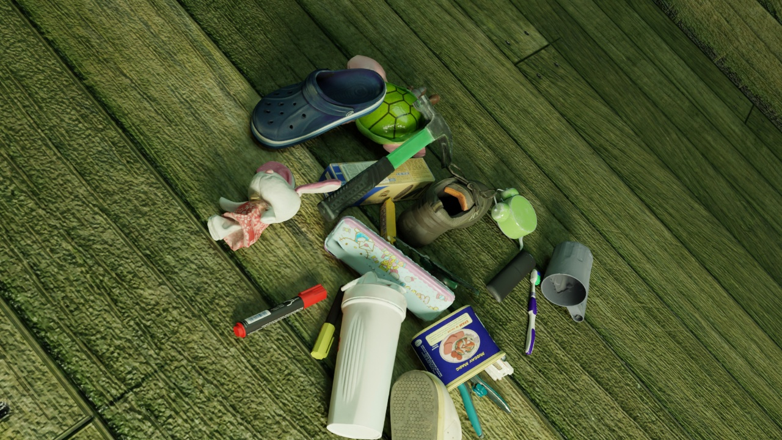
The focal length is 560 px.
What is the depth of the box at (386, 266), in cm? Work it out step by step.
Edge pixels: (333, 228), (446, 309)
Physical size across the line of sight ~ 21.8 cm
Apparent size = sqrt((446 - 333)**2 + (309 - 228)**2) = 139 px
Distance from the camera = focal length * physical size / apparent size = 560 * 21.8 / 139 = 87.8 cm
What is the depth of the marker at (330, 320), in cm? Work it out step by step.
Edge pixels: (343, 292), (315, 359)
Physical size across the line of sight ~ 10.5 cm
Apparent size = sqrt((343 - 315)**2 + (359 - 292)**2) = 73 px
Distance from the camera = focal length * physical size / apparent size = 560 * 10.5 / 73 = 80.5 cm
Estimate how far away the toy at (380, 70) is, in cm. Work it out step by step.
Edge pixels: (362, 55), (415, 157)
Physical size across the line of sight ~ 21.7 cm
Apparent size = sqrt((415 - 362)**2 + (157 - 55)**2) = 115 px
Distance from the camera = focal length * physical size / apparent size = 560 * 21.7 / 115 = 105.7 cm
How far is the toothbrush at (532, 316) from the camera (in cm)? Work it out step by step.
Edge pixels: (536, 269), (529, 354)
Physical size across the line of sight ~ 15.8 cm
Apparent size = sqrt((536 - 529)**2 + (354 - 269)**2) = 85 px
Distance from the camera = focal length * physical size / apparent size = 560 * 15.8 / 85 = 104.1 cm
